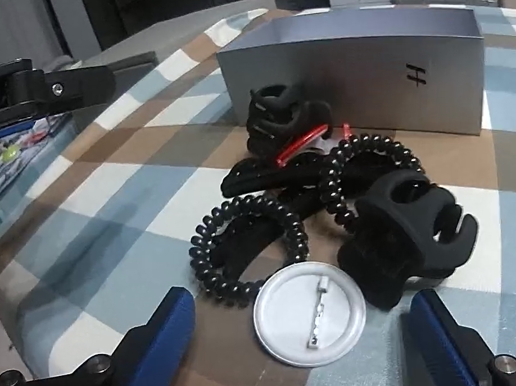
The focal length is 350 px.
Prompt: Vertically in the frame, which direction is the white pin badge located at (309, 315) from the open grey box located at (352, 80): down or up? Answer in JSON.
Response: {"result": "down"}

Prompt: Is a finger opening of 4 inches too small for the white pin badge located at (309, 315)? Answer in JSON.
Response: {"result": false}

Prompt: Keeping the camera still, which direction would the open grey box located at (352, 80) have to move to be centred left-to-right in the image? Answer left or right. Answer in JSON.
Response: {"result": "left"}

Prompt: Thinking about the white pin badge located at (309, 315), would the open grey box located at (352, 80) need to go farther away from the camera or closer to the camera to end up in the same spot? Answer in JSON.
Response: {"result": "closer"}

